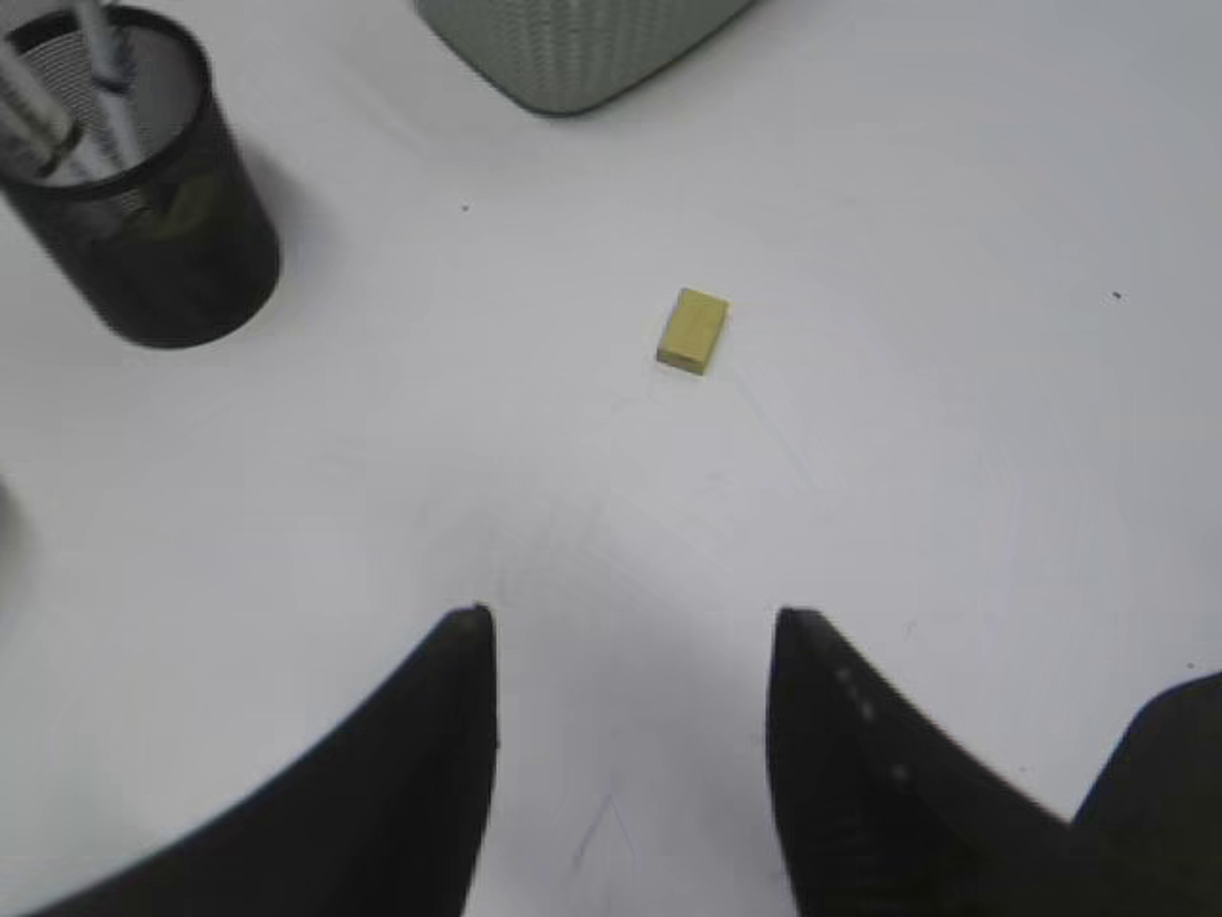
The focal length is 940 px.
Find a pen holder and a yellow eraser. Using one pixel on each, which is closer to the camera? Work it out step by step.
Pen holder: pixel (167, 243), depth ~ 33.8 cm
Yellow eraser: pixel (690, 342), depth ~ 38.0 cm
Compare the depths: 33.8 < 38.0
Closer: pen holder
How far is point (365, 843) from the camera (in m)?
0.070
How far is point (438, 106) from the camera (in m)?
0.442
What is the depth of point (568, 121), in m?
0.441
